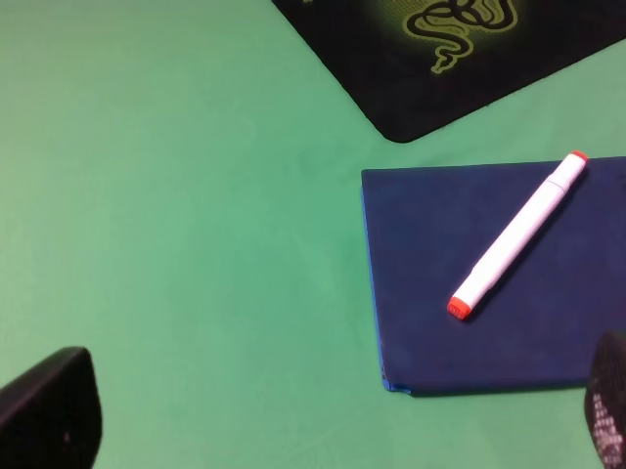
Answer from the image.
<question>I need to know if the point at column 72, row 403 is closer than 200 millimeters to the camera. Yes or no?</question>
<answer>yes</answer>
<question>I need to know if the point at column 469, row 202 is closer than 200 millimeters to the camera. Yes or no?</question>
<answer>no</answer>
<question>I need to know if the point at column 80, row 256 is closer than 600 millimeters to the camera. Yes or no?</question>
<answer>yes</answer>
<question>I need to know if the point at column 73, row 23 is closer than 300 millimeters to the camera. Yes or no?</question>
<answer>no</answer>
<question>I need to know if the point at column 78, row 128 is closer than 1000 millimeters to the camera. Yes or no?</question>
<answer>yes</answer>
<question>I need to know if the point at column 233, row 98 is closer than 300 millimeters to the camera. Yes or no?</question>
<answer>no</answer>
